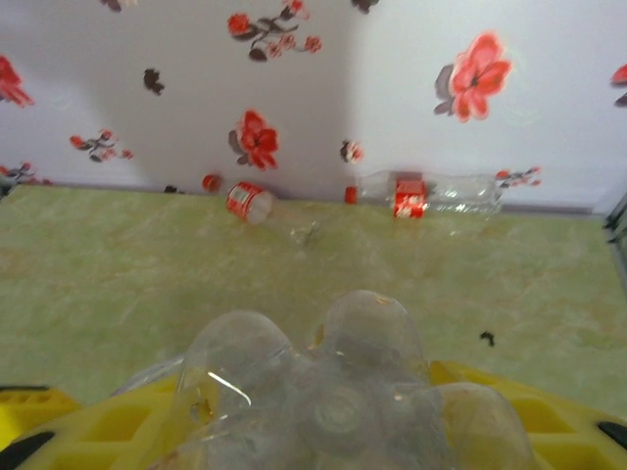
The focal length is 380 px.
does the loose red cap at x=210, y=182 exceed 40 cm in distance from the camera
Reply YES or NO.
YES.
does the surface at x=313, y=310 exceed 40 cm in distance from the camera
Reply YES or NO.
YES.
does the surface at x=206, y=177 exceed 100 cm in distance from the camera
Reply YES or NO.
NO.
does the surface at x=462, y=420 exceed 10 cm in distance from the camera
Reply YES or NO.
NO.
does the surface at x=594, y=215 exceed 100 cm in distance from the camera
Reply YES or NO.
NO.
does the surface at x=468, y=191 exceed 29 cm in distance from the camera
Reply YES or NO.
YES.
